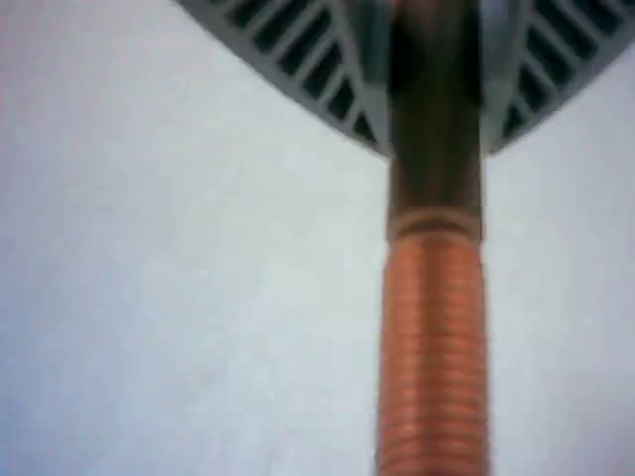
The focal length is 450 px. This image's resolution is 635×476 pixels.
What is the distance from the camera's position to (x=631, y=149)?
0.176 meters

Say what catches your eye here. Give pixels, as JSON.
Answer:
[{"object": "dark sleeve", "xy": [434, 120]}, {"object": "copper bolt", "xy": [434, 366]}]

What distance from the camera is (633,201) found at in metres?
0.188
